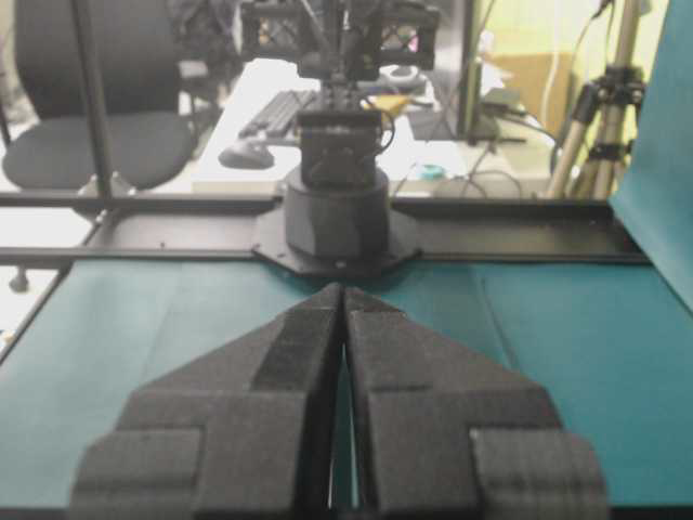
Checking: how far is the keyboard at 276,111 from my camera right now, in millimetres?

1592 millimetres

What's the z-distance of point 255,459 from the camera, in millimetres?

73 millimetres

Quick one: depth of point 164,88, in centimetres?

187.3 centimetres

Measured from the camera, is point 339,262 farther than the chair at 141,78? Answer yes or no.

No

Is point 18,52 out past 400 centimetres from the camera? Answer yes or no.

No

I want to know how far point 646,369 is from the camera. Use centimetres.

63.2 centimetres

